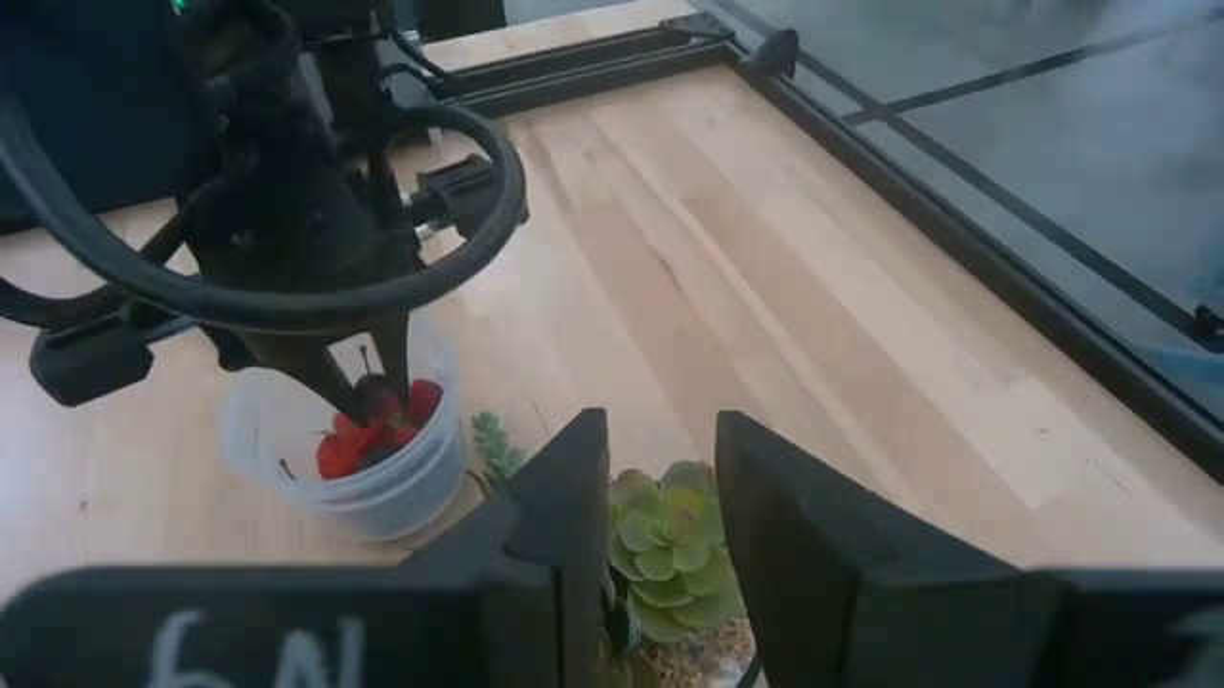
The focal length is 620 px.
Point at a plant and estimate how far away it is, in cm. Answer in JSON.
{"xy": [670, 557], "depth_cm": 23.2}
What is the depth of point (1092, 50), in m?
2.649
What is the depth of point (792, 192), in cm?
50.3
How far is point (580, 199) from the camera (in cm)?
50.5
